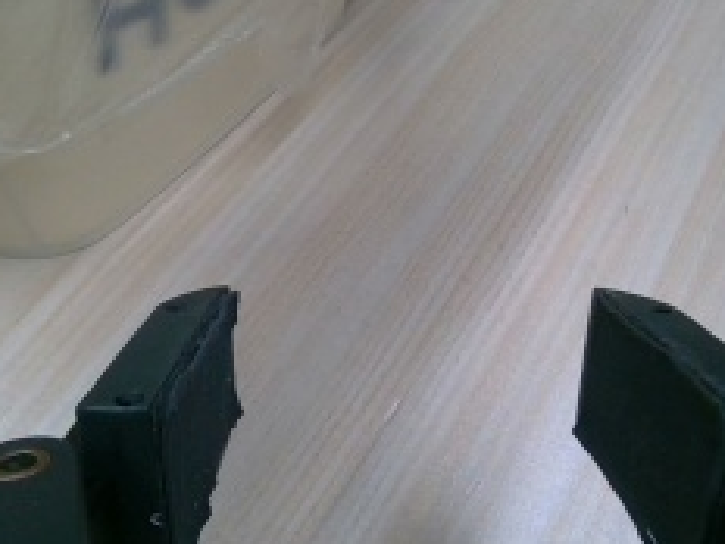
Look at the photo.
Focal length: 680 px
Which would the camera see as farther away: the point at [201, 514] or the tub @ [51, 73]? The tub @ [51, 73].
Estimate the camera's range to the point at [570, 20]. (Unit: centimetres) About 23 cm.
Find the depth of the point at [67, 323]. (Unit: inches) About 6 in.
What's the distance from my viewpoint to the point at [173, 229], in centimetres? About 17 cm.
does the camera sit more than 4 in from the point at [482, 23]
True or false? True.
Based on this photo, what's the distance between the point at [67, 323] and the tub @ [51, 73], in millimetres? About 59 mm.
